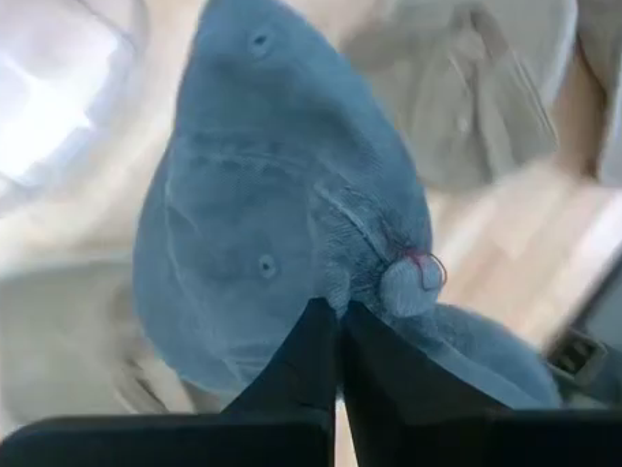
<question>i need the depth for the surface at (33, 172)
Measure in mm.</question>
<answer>about 338 mm</answer>
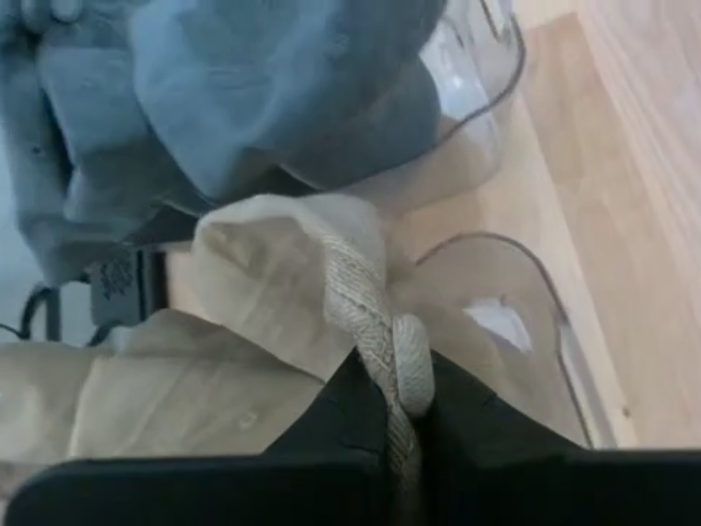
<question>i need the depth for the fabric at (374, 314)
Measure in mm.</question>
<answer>about 91 mm</answer>
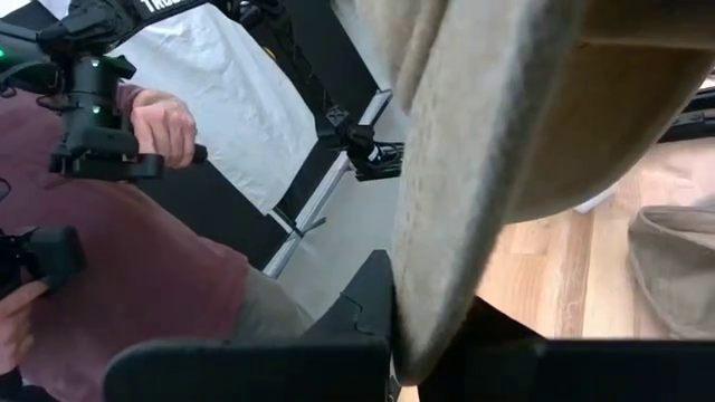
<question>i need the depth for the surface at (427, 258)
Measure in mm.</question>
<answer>about 70 mm</answer>
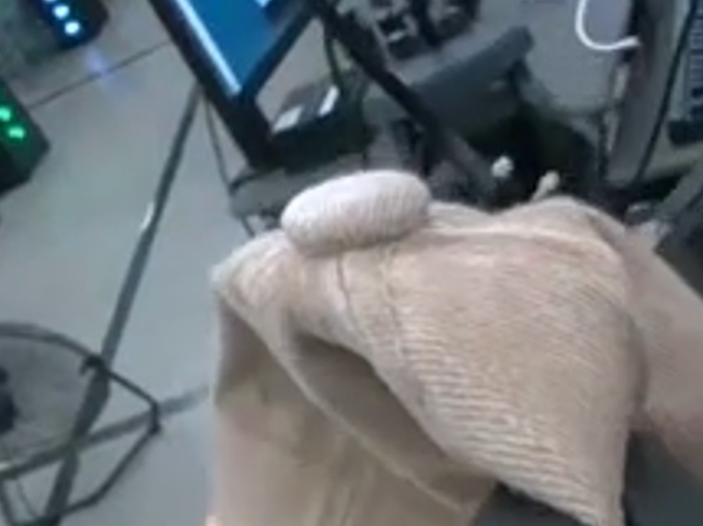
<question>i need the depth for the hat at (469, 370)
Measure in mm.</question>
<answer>about 100 mm</answer>
